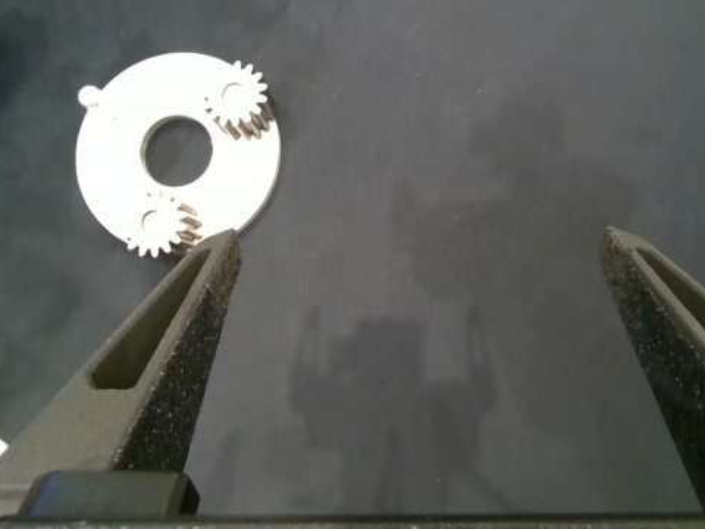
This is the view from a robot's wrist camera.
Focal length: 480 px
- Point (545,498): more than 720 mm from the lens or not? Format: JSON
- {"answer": false}
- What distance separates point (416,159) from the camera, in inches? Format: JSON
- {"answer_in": 12.6}
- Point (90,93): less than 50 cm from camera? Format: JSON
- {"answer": true}
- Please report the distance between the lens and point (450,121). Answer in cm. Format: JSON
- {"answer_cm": 32.1}
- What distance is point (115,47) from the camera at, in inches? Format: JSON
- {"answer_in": 13.6}
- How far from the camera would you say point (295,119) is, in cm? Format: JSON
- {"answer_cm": 33.0}
